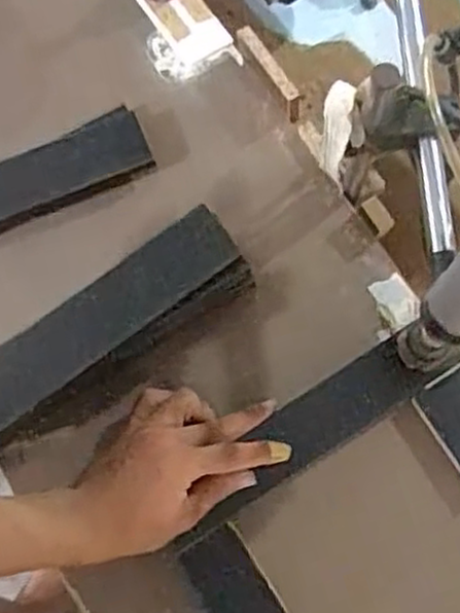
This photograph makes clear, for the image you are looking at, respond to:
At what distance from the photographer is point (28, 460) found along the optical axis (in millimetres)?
681

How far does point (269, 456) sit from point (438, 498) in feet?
0.490

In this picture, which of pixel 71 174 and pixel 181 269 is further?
pixel 71 174

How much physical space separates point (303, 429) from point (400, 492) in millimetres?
96

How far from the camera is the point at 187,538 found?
624mm

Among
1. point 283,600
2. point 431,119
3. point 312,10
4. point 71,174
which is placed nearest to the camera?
point 431,119

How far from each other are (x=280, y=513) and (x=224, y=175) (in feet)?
0.966

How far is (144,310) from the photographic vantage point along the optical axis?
23.02 inches

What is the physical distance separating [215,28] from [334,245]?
0.820ft

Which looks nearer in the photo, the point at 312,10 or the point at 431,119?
the point at 431,119

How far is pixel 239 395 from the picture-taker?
648 mm

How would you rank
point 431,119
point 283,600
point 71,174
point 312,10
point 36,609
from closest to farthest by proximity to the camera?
point 431,119
point 283,600
point 71,174
point 312,10
point 36,609

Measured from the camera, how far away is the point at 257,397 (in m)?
0.648

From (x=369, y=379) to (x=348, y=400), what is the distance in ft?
0.086

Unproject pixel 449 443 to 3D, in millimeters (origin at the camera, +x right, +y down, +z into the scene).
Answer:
(183, 115, 627)

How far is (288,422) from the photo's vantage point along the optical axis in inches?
25.29

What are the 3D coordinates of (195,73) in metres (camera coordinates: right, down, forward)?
(-0.033, -0.225, 0.742)

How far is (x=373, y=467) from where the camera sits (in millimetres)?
633

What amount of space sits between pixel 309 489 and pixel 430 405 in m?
0.123

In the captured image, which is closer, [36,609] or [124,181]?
[124,181]

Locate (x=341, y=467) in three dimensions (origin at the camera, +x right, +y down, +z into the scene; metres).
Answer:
(0.094, 0.135, 0.635)

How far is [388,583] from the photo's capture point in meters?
0.618

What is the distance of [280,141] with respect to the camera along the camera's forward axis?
2.308 ft
